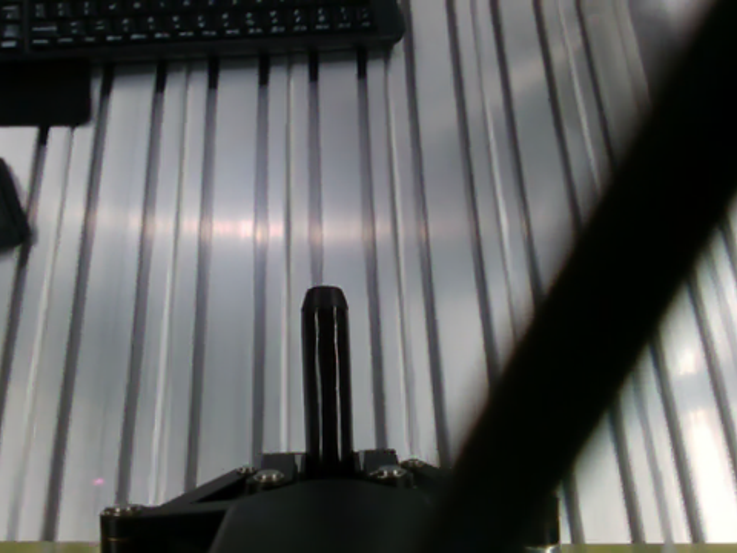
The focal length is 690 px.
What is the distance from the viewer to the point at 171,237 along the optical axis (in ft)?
1.594

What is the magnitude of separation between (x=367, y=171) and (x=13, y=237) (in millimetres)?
257

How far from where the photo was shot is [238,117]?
21.14 inches

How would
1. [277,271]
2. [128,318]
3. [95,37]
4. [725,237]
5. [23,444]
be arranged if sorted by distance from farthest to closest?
1. [725,237]
2. [95,37]
3. [277,271]
4. [128,318]
5. [23,444]

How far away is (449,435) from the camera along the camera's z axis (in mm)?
453

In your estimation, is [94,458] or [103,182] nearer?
[94,458]

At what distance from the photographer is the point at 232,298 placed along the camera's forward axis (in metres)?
0.474

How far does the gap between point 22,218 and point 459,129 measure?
0.334 m

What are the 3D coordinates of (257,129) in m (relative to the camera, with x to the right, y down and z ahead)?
(-0.086, -0.114, 0.537)

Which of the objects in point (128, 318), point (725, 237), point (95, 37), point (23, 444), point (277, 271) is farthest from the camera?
point (725, 237)

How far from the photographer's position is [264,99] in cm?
55.1

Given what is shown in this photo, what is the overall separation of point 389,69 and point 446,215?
5.56 inches

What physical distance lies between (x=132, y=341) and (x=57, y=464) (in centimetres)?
8.7

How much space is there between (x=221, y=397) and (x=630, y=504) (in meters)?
0.273

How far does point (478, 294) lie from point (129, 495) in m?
0.269

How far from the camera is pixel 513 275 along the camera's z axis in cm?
51.5

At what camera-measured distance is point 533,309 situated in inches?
19.80

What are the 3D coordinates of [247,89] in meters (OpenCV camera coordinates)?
(-0.096, -0.148, 0.549)

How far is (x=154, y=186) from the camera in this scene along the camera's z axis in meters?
0.501

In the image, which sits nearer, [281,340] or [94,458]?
[94,458]

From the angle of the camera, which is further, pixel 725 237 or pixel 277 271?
pixel 725 237

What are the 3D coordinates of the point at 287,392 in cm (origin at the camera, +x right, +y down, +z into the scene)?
(-5.3, 7.6, 45.3)

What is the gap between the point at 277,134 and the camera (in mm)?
535
